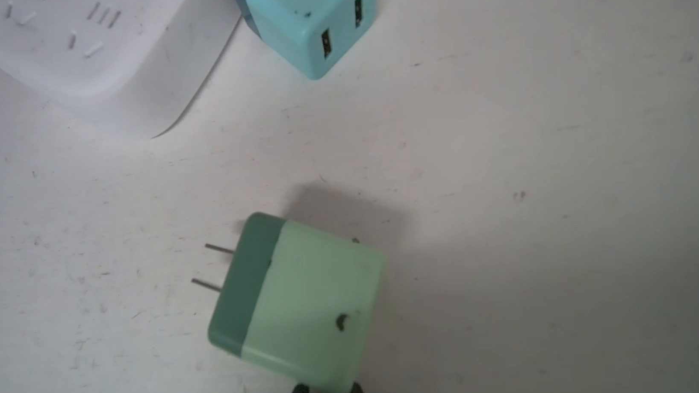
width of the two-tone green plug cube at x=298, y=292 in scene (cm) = 4.3
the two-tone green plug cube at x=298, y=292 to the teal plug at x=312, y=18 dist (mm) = 89
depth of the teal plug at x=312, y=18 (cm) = 10.2
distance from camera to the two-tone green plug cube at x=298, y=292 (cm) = 8.1
